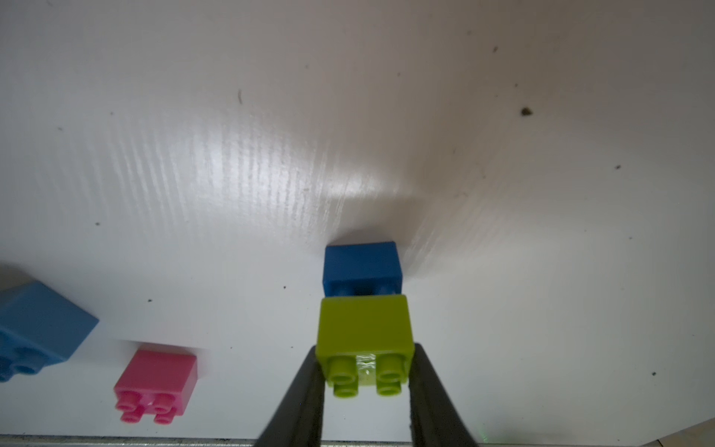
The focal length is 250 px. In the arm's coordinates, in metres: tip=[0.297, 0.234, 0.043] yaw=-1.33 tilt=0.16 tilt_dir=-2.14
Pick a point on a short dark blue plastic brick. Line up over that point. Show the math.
Short dark blue plastic brick: at (362, 266)
Spot straight below the gripper: (362, 363)
Gap right in the image ~ 0.002 m
Gap up in the image ~ 0.022 m
Image right, in the arm's axes = (cos(yaw), sin(yaw)) = (cos(-1.33), sin(-1.33)) = (0.238, -0.971)
Image up, in the arm's axes = (-sin(yaw), cos(yaw)) = (0.971, 0.238)
Move = gap right * image right + gap up * image up = 0.002 * (0.238, -0.971) + 0.022 * (0.971, 0.238) = (0.022, 0.003) m
Goal = tip + move = (0.297, 0.234) + (0.022, 0.003) = (0.319, 0.237) m
Length of the move = sqrt(0.022**2 + 0.003**2) = 0.022 m
Already lined up (within 0.02 m)? 0.022 >= 0.02, so no
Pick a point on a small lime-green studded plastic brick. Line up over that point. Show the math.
Small lime-green studded plastic brick: at (363, 329)
Spot straight below the gripper: (362, 363)
Gap right in the image ~ 0.000 m
Gap up in the image ~ 0.020 m
Image right, in the arm's axes = (cos(yaw), sin(yaw)) = (cos(-1.33), sin(-1.33)) = (0.238, -0.971)
Image up, in the arm's axes = (-sin(yaw), cos(yaw)) = (0.971, 0.238)
Move = gap right * image right + gap up * image up = 0.000 * (0.238, -0.971) + 0.020 * (0.971, 0.238) = (0.019, 0.005) m
Goal = tip + move = (0.297, 0.234) + (0.019, 0.005) = (0.316, 0.239) m
Length of the move = sqrt(0.019**2 + 0.005**2) = 0.01965 m
Already lined up (within 0.02 m)? 0.01965 < 0.02, so yes
